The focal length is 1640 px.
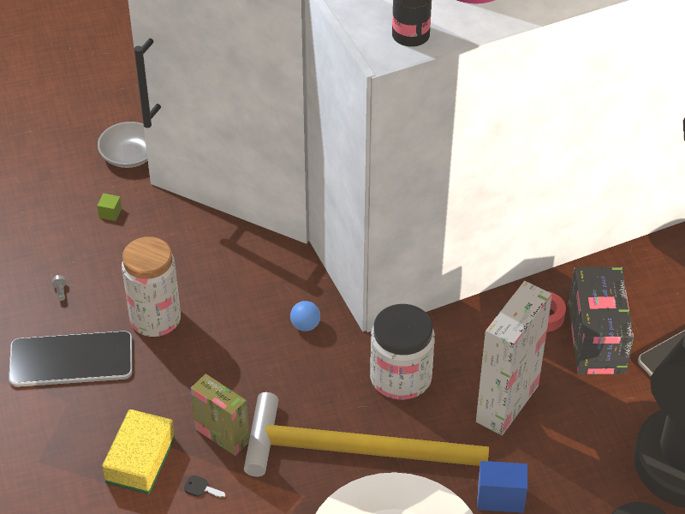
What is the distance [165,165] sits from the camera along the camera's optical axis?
2300mm

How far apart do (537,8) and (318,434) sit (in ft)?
1.91

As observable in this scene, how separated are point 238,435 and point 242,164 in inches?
15.67

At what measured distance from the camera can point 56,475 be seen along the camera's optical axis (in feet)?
6.62

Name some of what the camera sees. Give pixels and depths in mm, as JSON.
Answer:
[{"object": "sponge", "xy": [139, 451], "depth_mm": 1996}, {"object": "key", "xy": [200, 487], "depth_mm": 2003}]

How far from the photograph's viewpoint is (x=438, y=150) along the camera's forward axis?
1969mm

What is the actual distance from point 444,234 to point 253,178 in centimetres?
29.6

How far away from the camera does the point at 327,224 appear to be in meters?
2.17

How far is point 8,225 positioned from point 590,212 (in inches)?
31.68

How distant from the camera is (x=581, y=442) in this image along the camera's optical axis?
2053 millimetres

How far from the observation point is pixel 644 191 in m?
2.21

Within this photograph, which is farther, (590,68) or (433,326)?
(433,326)

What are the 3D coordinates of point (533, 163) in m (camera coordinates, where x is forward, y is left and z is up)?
(2.065, -0.240, 0.118)

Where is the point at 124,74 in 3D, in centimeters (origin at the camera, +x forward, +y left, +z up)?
(250.4, 33.2, 27.8)

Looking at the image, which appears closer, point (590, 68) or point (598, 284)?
point (590, 68)

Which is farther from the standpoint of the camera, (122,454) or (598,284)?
(598,284)

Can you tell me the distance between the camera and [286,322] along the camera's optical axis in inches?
85.87

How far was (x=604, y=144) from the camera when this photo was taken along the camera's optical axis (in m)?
2.10
